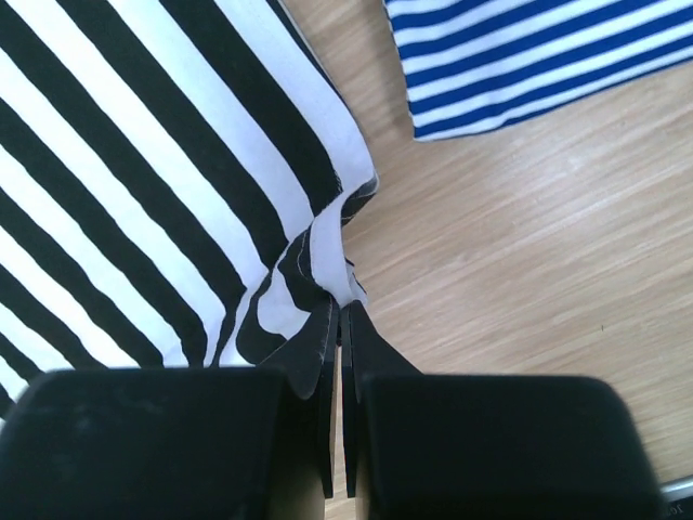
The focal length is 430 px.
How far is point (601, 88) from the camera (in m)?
0.16
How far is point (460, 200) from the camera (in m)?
0.20
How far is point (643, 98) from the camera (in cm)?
17.5
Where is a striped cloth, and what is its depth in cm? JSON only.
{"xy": [489, 64], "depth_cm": 15.5}
